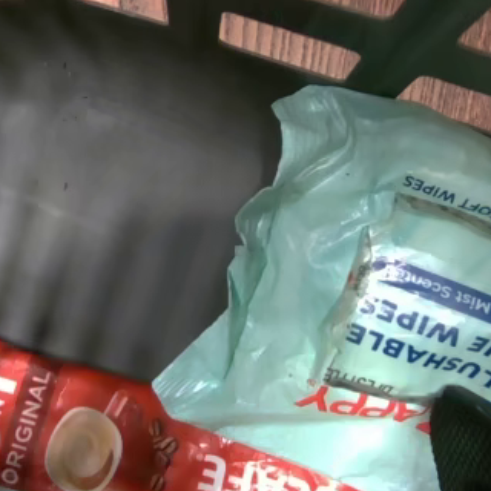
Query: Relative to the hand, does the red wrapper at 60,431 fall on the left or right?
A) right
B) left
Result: B) left
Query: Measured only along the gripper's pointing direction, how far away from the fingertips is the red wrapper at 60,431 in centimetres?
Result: 1.3 cm
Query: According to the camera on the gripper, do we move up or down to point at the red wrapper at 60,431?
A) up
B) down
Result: B) down
